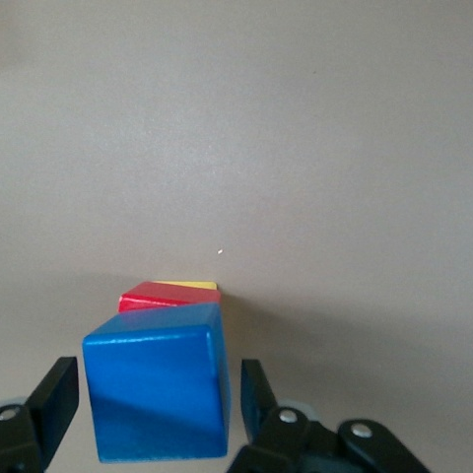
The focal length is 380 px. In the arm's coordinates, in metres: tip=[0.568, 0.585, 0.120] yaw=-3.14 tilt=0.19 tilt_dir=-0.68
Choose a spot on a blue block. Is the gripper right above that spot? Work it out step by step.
Blue block: pixel (156, 362)
Spot straight below the gripper: (162, 376)
Error right in the picture ~ 0.002 m
Error up in the picture ~ 0.014 m
Picture right, in the arm's axes = (cos(yaw), sin(yaw)) = (cos(-3.14), sin(-3.14)) = (-1.000, -0.002)
Picture up, in the arm's axes = (-sin(yaw), cos(yaw)) = (0.002, -1.000)
Move = error right * picture right + error up * picture up = 0.002 * (-1.000, -0.002) + 0.014 * (0.002, -1.000) = (-0.002, -0.014) m
Target = tip + move = (0.568, 0.585) + (-0.002, -0.014) = (0.566, 0.571) m
Distance to move = sqrt((-0.002)**2 + (-0.014)**2) = 0.014 m
Lined up (within 0.02 m)? 0.014 < 0.02, so yes
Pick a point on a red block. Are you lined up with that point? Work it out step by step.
Red block: pixel (149, 295)
Spot straight below the gripper: (162, 376)
Error right in the picture ~ -0.017 m
Error up in the picture ~ 0.028 m
Picture right, in the arm's axes = (cos(yaw), sin(yaw)) = (cos(-3.14), sin(-3.14)) = (-1.000, -0.002)
Picture up, in the arm's axes = (-sin(yaw), cos(yaw)) = (0.002, -1.000)
Move = error right * picture right + error up * picture up = -0.017 * (-1.000, -0.002) + 0.028 * (0.002, -1.000) = (0.017, -0.028) m
Target = tip + move = (0.568, 0.585) + (0.017, -0.028) = (0.585, 0.557) m
Distance to move = sqrt(0.017**2 + (-0.028)**2) = 0.033 m
Lined up (within 0.02 m)? 0.033 >= 0.02, so no
